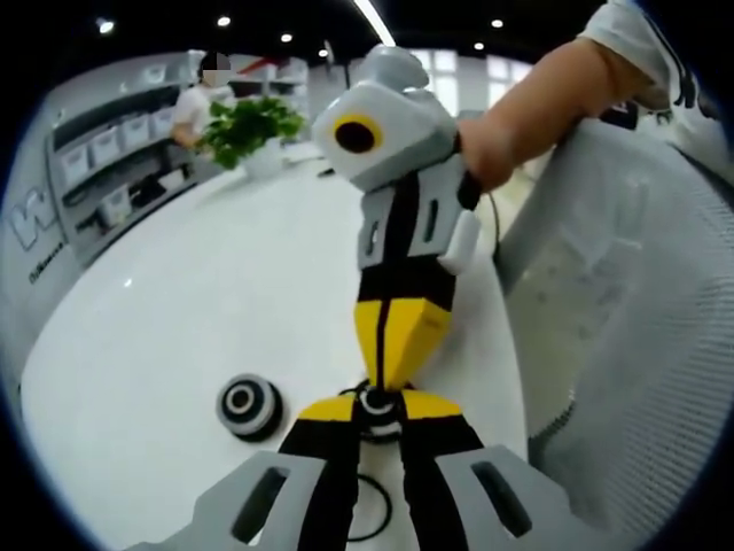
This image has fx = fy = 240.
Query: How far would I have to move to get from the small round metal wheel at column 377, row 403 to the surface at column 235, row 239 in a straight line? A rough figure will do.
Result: Approx. 338 millimeters.
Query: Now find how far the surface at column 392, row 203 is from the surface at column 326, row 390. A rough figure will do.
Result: Approx. 127 millimeters.
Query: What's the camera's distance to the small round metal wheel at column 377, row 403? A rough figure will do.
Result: Approx. 120 millimeters.
